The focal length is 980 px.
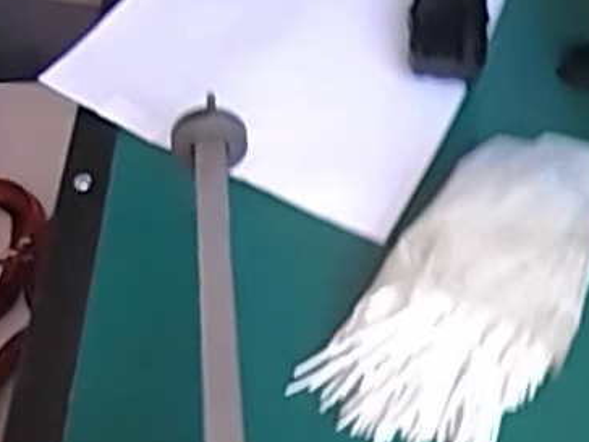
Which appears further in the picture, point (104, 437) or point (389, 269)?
point (104, 437)

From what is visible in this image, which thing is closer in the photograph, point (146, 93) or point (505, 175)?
point (505, 175)

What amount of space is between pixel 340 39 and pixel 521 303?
262 millimetres

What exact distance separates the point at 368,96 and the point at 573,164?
0.514 feet

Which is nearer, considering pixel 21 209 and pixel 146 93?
pixel 146 93

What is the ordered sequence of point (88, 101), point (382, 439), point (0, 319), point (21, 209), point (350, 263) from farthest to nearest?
point (21, 209)
point (0, 319)
point (88, 101)
point (350, 263)
point (382, 439)

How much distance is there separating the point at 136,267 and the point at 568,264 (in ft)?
0.84

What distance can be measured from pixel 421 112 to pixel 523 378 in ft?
0.72

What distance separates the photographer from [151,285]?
612 millimetres

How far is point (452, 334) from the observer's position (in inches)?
20.06

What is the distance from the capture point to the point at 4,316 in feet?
3.14

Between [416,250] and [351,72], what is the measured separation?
0.608ft

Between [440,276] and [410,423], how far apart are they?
0.08 metres

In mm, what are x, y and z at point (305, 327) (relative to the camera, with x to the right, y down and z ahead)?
(5, 56, 521)

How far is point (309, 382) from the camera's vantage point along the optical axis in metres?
0.50

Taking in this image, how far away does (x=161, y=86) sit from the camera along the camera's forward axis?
67.0cm

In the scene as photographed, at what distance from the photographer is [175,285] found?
24.08 inches

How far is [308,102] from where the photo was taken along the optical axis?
2.193ft

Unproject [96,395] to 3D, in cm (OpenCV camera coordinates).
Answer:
(-12.2, 10.7, 60.4)

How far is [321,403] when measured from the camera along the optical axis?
1.632ft

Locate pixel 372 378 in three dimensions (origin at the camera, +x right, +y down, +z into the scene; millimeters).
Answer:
(39, 79, 501)

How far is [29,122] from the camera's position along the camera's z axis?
1190 mm

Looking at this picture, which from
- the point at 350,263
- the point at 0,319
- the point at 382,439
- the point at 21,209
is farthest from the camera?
the point at 21,209
